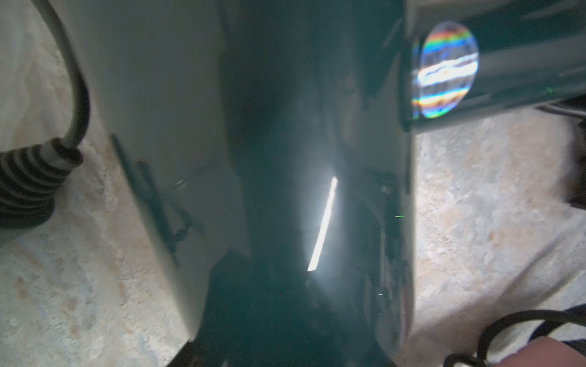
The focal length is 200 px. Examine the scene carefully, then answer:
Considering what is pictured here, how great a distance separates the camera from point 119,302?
10.4 centimetres

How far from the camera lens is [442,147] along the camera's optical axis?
0.100 m

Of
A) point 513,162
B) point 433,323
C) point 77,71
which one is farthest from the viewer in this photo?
point 433,323

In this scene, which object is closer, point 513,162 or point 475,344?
point 513,162

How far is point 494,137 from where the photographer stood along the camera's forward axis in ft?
0.332

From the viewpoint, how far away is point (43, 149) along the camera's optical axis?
84 millimetres

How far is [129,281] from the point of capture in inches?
4.03

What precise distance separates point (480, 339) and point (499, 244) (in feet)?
0.204

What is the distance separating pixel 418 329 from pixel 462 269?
0.043 m

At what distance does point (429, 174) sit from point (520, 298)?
0.105 metres

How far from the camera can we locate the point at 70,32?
0.258ft

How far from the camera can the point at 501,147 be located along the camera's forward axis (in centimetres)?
10.3

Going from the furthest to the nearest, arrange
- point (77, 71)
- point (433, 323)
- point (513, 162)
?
1. point (433, 323)
2. point (513, 162)
3. point (77, 71)

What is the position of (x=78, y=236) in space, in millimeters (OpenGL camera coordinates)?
(-96, -19, -95)

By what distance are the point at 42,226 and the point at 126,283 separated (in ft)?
0.141

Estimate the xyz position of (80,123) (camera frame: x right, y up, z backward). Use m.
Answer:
(-0.085, 0.027, -0.085)

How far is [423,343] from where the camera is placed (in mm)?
130

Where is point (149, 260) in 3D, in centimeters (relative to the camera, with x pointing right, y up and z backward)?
(-6.7, -3.2, -10.1)

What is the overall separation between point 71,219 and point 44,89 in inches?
2.02

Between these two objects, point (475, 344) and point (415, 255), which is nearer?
point (415, 255)

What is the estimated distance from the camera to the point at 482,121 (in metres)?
0.099

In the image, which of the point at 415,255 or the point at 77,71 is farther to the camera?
the point at 415,255
